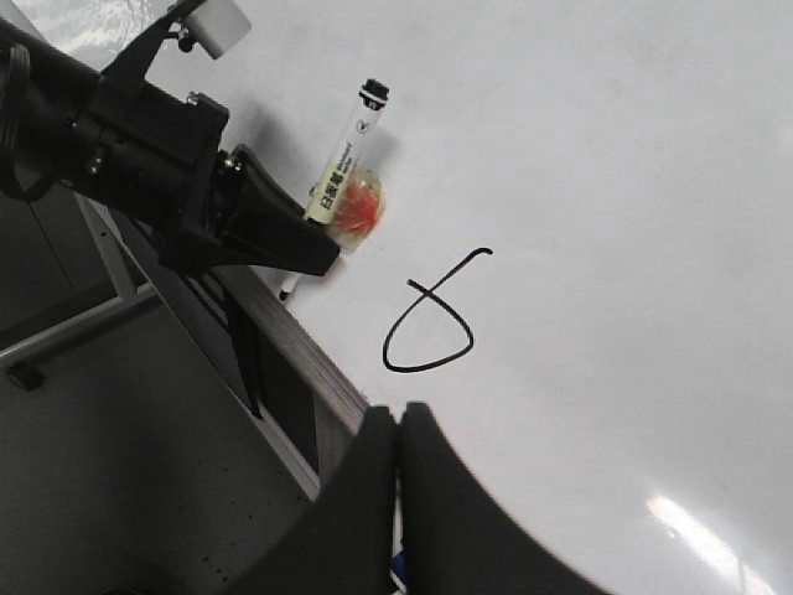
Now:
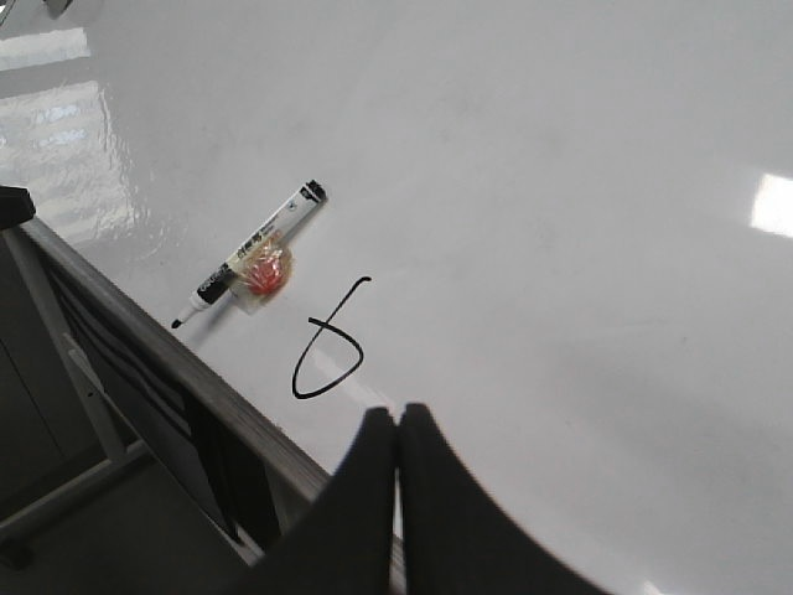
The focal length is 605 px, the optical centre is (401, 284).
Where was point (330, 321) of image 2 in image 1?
[435, 290]
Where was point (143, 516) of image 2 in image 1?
[151, 355]
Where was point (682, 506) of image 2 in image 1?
out of view
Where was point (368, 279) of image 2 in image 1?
[488, 252]
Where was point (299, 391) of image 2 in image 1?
[390, 361]
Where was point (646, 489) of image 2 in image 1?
out of view
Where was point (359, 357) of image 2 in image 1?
[469, 343]
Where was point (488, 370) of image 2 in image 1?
[630, 399]
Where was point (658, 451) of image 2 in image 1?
out of view
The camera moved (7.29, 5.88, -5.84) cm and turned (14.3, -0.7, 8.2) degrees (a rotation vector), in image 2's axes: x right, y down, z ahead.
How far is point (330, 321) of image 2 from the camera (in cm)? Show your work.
Match in image 1: (435, 290)
Lens distortion: small
With the camera's turn undone = (435, 290) rotated by (-14.3, 0.7, -8.2) degrees = (455, 438)
Disparity in x = 455 − 330 = 125 px
Pixels from centre = 455 − 401 = 54 px
Depth = (focal length × move right − pixels from centre × move ahead) / disparity = (605 × 7.29 − 54 × (-5.84)) / 125 = (4410.45 − (-315.36)) / 125 = 4725.81 / 125 = 37.8 cm
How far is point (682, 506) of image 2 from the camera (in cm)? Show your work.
Match in image 1: out of view, so can't triangulate
Depth by eye ≈ 25.1 cm
